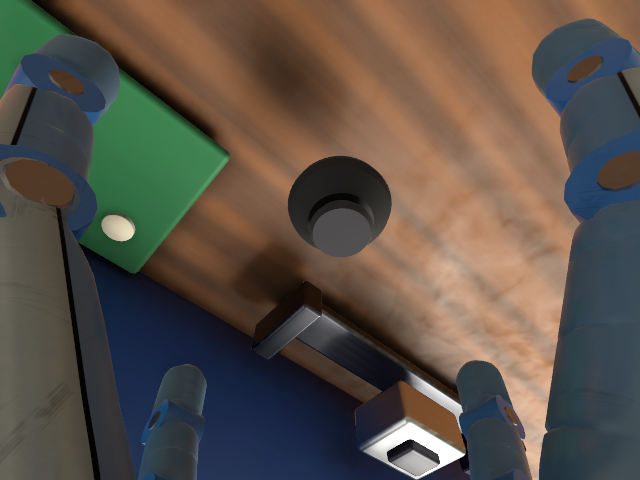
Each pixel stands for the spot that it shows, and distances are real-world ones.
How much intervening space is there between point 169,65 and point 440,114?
0.172 metres

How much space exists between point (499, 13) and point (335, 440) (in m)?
0.341

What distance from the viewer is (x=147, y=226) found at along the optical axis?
0.291 metres

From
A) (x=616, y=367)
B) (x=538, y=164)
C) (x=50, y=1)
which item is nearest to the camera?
(x=616, y=367)

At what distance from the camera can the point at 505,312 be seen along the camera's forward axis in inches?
14.13

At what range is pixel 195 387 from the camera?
16.3 cm

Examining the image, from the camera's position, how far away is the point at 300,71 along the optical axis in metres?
0.251

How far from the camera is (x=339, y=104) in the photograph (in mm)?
262

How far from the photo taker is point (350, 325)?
1.121 feet

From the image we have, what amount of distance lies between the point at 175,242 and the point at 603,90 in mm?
297

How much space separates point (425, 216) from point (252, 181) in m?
0.130

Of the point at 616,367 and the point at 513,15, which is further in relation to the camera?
the point at 513,15

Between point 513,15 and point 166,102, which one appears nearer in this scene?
point 513,15

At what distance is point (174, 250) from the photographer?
1.063 feet

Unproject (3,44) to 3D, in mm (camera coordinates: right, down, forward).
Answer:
(-175, -108, 227)

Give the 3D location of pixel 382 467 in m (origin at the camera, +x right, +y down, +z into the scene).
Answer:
(0.058, 0.210, 0.378)

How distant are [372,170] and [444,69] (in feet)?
0.284

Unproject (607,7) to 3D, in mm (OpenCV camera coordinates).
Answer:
(163, -132, 232)

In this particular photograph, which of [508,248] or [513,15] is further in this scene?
[508,248]

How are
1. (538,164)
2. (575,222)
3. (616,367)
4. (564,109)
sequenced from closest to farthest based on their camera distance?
(616,367) < (564,109) < (538,164) < (575,222)

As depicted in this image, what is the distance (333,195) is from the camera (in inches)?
8.36

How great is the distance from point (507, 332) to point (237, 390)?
0.796 ft

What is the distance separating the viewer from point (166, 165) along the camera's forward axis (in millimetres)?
266
